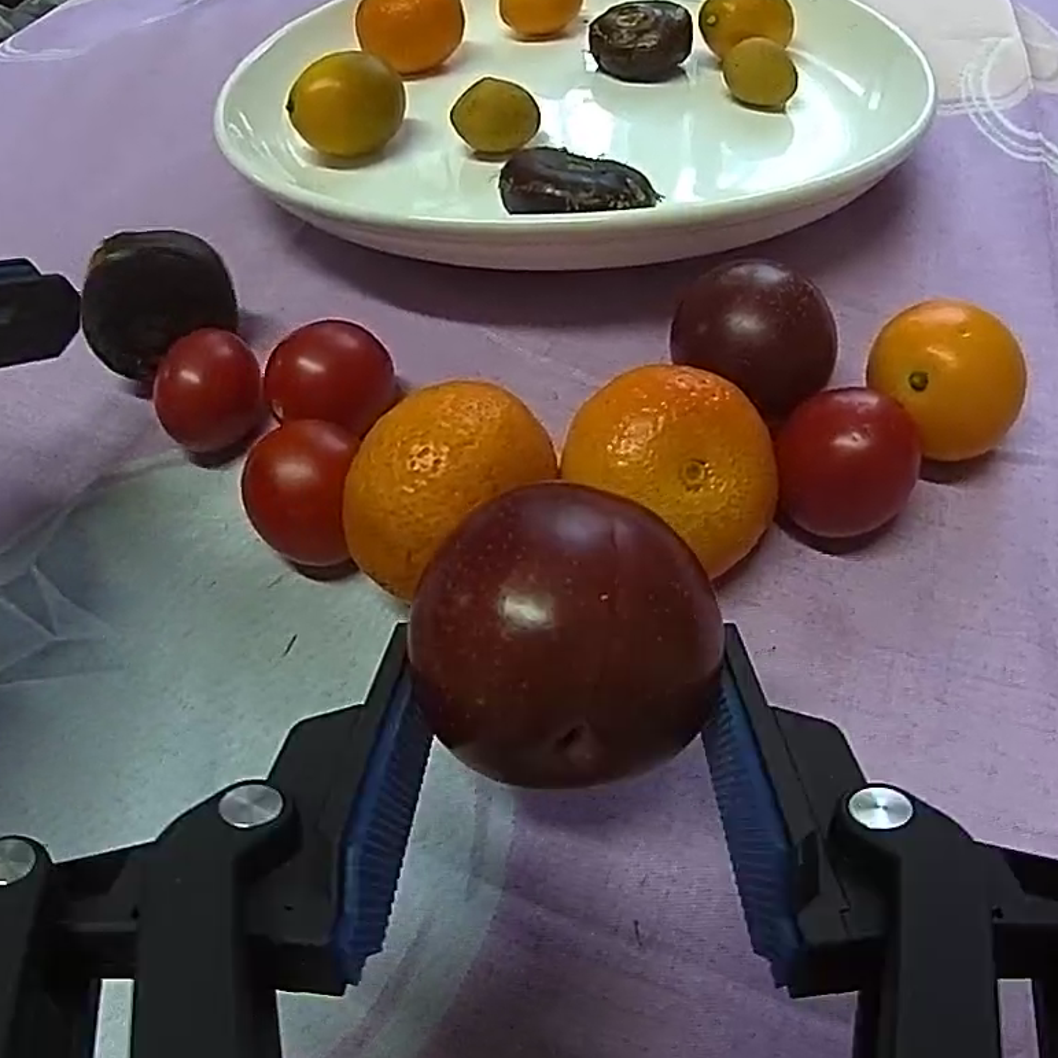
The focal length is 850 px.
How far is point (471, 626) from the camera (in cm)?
9.8
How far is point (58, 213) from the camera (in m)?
0.29
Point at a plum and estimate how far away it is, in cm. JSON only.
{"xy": [566, 633], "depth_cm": 9.6}
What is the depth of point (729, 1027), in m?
0.11
